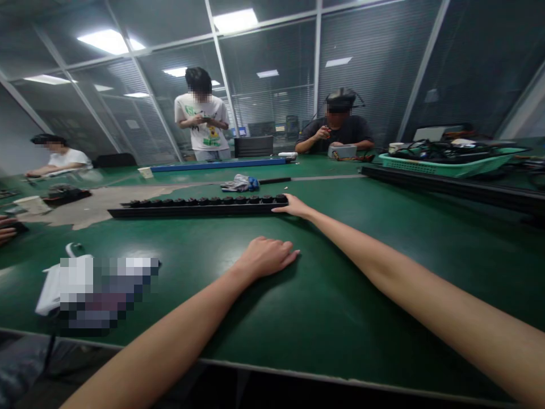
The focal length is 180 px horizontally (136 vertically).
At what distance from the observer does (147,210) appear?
1.934ft

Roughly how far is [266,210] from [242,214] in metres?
0.079

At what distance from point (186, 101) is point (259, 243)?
2017 mm

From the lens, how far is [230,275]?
0.263m

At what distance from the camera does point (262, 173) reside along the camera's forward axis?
1042 millimetres

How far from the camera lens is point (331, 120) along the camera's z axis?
148.1cm

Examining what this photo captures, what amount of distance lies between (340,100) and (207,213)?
54.72 inches

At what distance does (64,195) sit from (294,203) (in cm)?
115.4

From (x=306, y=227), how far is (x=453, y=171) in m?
0.601

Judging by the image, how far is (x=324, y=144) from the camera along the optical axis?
5.152 ft

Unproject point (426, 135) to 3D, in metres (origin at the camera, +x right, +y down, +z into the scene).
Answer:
(0.904, -0.533, 1.111)

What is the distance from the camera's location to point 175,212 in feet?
1.893

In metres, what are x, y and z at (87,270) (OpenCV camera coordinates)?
(-0.373, 0.176, 0.330)

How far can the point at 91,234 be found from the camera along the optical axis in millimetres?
503

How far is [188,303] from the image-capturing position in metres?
0.222

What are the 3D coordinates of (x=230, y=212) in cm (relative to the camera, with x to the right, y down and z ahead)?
(-13.4, 3.6, 55.5)

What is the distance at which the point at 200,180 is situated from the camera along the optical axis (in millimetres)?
1026
